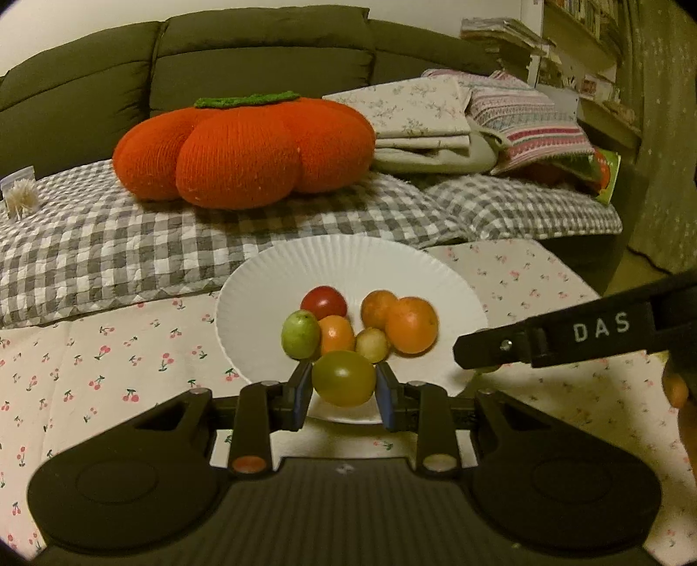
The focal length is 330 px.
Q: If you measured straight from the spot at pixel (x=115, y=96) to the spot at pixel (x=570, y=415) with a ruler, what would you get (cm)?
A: 99.8 centimetres
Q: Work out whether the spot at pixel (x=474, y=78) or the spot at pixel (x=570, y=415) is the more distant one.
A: the spot at pixel (x=474, y=78)
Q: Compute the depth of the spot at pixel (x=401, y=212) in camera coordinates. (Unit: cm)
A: 40.0 centimetres
